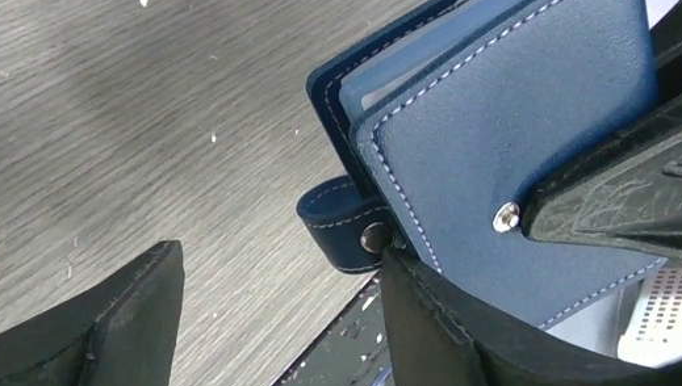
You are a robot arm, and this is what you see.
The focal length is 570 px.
> From this vantage point, how far off is the spot at <238, 72>? Roughly is fine. Reply in plain English.
24 centimeters from the camera.
> Measure how far the spot at <670, 145> and the spot at <503, 164> are from each other. Roughly is fine. Reply in plain English.
Estimated: 4 centimeters.
> whether the spot at <213, 151> is farther from the viewer than the spot at <665, 226>
Reply YES or NO.
YES
> What's the distance to the spot at <503, 164> from the camera position? Roughly is fine. Reply in plain English.
Looks like 14 centimeters.
> How much is the distance from the spot at <213, 151> to the spot at <454, 292>? Roughly is fine. Reply in plain English.
About 15 centimeters, straight-line.
> How far is the spot at <670, 145> from where the picture was taken? Roughly is fine. Reply in plain English.
14 centimeters.
> Please tell me the depth of the spot at <419, 159> as seen from the camera. Roughly is fine. Reply in plain English.
12 centimeters.
